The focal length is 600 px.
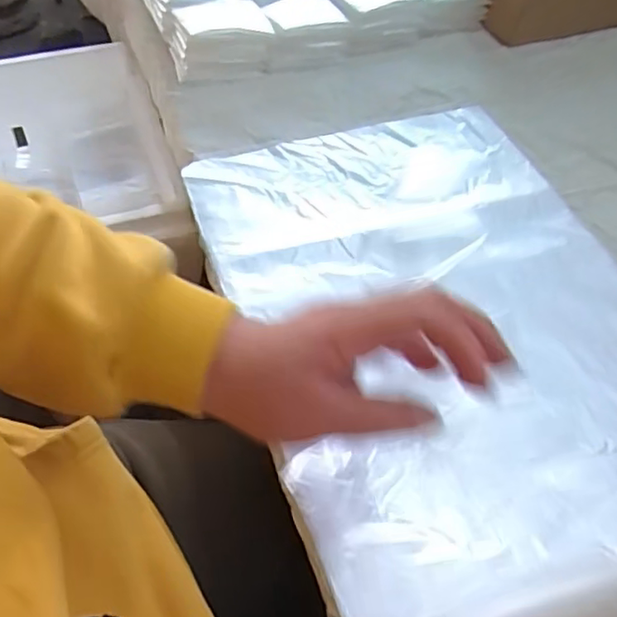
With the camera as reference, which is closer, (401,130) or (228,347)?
(228,347)

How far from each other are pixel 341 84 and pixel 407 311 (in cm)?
37.1

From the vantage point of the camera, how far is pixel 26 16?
154.8cm

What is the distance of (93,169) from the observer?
0.701m

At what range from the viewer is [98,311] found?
285 mm

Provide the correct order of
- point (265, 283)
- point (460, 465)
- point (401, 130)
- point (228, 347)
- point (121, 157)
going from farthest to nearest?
point (121, 157)
point (401, 130)
point (265, 283)
point (460, 465)
point (228, 347)

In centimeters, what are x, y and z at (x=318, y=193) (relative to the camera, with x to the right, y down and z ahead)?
(0.5, -9.9, 51.5)

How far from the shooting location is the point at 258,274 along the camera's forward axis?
458mm

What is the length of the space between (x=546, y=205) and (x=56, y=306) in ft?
1.357

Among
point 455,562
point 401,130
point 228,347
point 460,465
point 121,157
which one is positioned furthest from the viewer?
point 121,157

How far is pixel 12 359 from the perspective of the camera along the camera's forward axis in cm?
29.4

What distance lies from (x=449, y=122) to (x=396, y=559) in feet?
1.321

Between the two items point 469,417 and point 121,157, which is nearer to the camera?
point 469,417

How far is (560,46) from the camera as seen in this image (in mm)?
671

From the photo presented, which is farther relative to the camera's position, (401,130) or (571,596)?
(401,130)

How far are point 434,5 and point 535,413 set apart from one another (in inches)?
17.03

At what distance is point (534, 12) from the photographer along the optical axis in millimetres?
632

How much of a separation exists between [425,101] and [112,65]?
0.388m

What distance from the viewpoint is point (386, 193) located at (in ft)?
1.712

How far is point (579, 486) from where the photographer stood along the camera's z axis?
38.6 cm

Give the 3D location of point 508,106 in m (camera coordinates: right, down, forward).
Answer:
(0.187, -0.196, 0.608)

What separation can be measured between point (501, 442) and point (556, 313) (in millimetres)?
123

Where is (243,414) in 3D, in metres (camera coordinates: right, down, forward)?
(-0.035, 0.053, 0.304)
